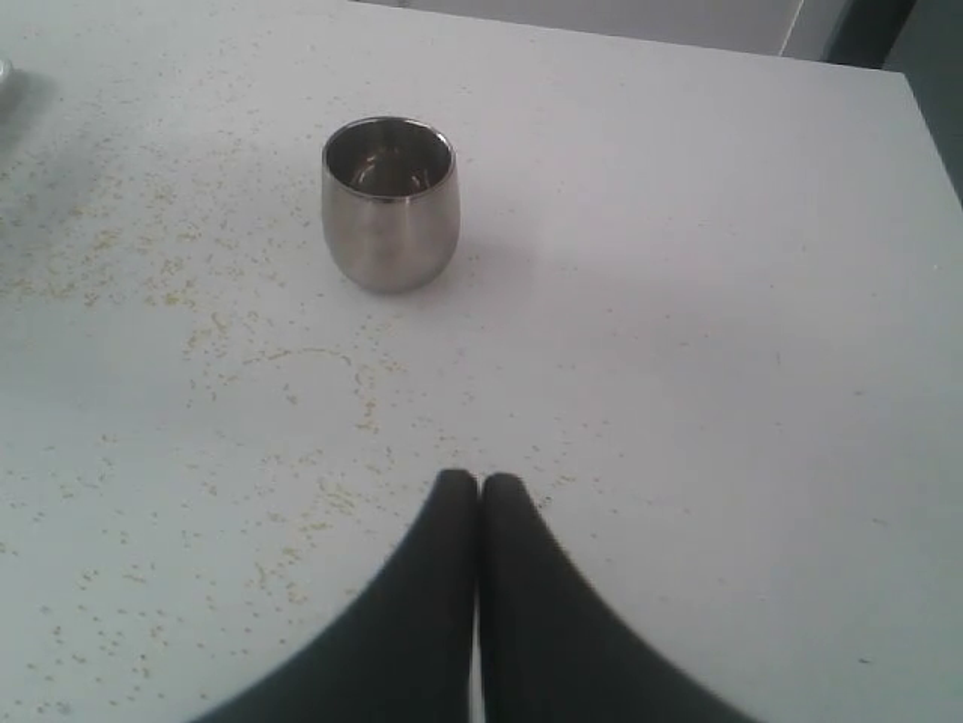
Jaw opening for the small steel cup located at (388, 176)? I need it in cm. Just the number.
6.9

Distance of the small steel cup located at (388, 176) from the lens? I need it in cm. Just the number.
40.6

